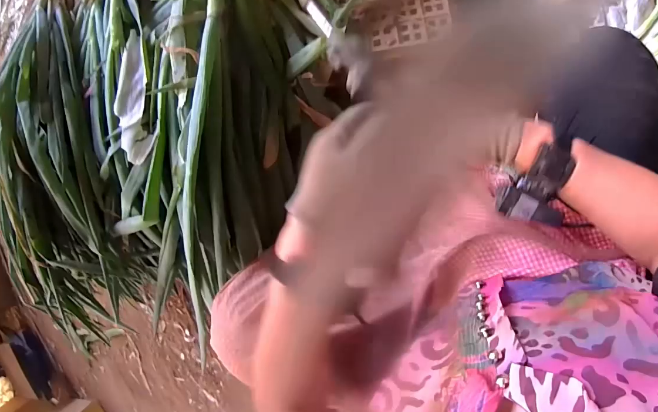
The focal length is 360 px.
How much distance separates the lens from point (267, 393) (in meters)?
0.313

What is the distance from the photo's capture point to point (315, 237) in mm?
324

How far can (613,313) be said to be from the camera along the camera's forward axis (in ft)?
0.563

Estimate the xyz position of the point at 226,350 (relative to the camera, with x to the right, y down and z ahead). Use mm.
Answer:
(-136, 179, 419)

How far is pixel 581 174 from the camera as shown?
0.261 meters

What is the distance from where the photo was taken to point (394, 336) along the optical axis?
1.370ft

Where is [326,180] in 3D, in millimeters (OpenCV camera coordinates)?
(-3, -22, 326)

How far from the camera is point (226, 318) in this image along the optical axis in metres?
0.427

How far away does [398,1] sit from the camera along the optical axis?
0.536 metres

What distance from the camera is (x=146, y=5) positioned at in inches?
21.42

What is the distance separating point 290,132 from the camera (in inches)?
22.95

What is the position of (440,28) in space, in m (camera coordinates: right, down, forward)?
(0.174, -0.298, 0.531)

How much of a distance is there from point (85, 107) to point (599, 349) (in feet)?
2.510
